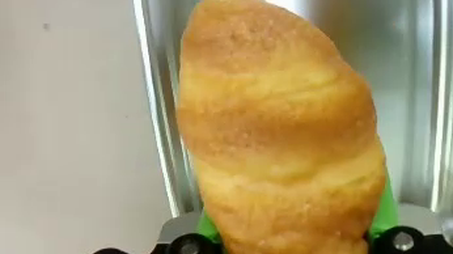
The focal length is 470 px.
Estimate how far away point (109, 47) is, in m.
0.217
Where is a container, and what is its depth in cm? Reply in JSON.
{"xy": [445, 18], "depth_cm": 19.3}
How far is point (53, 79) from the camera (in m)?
0.227
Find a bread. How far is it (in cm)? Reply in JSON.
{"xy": [278, 164], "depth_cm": 9.8}
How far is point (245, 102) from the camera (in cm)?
9.8
